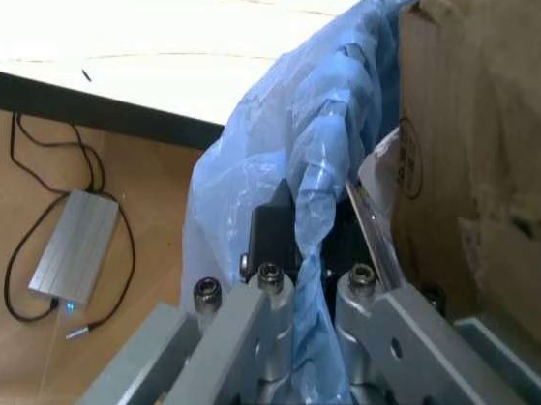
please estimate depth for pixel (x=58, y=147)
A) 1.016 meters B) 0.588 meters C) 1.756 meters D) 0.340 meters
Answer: A
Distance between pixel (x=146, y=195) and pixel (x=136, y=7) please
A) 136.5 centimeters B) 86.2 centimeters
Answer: B
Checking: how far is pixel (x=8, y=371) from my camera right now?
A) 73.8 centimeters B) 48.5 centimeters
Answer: A
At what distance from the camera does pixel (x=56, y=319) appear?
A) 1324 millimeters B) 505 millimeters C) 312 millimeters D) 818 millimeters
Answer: D
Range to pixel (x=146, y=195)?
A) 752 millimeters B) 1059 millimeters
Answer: B
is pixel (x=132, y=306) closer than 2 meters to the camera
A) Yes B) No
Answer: A
